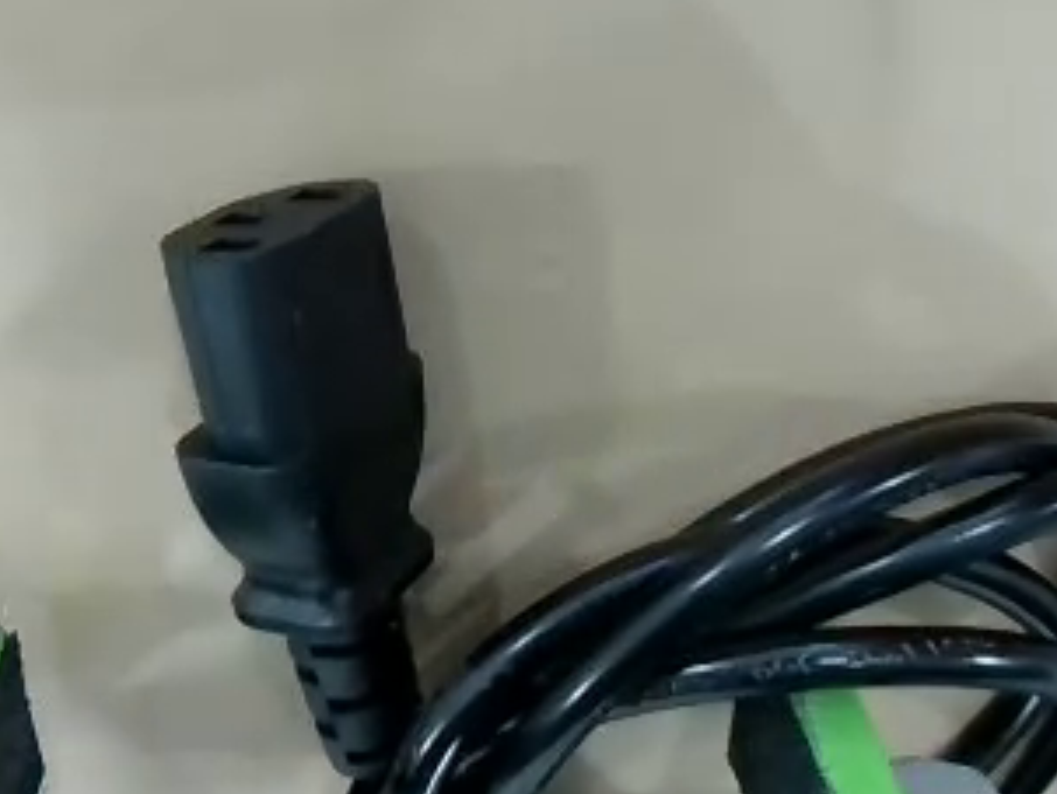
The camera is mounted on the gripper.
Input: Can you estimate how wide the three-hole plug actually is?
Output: 2.3 cm
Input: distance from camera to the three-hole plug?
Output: 11.1 cm
